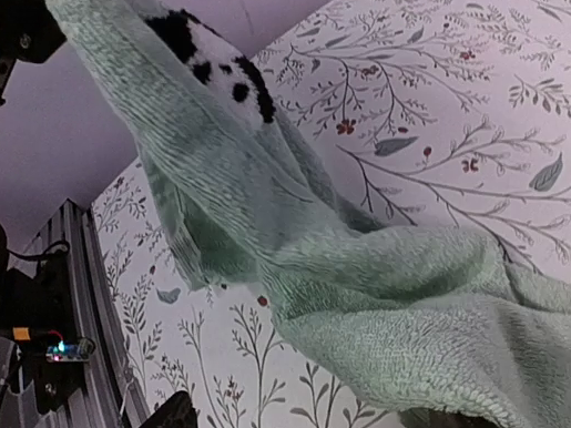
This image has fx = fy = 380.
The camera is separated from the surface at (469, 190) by 20.8 cm.
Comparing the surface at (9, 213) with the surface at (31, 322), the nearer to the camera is the surface at (31, 322).
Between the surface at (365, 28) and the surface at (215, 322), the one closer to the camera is the surface at (215, 322).
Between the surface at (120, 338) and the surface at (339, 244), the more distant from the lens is the surface at (120, 338).
